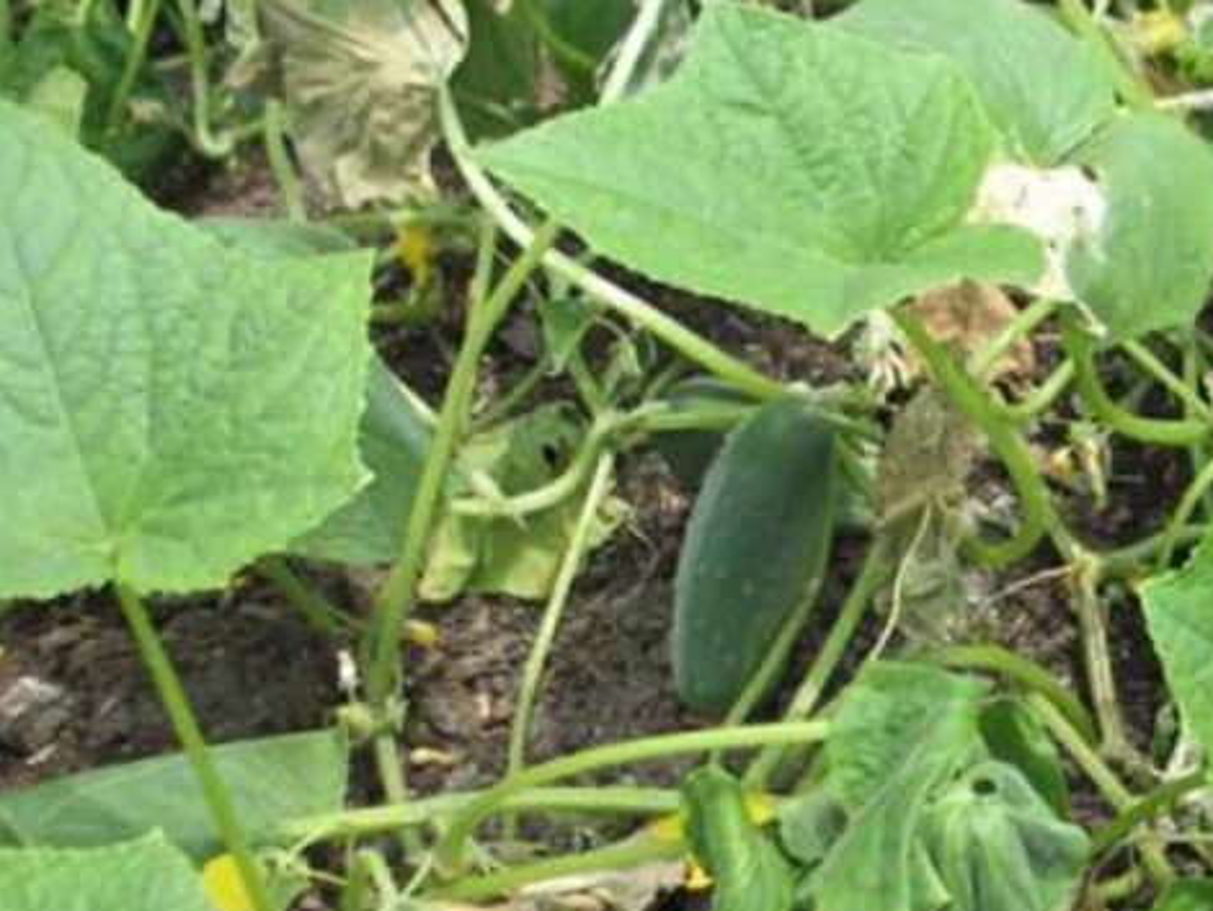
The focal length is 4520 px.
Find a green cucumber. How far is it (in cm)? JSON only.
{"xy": [749, 553], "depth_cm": 139.2}
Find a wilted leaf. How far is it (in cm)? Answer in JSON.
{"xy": [365, 73], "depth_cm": 146.1}
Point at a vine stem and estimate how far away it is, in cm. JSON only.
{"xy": [210, 790], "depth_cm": 120.8}
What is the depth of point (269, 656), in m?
1.42
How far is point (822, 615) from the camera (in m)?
1.43
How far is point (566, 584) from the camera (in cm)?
141.6
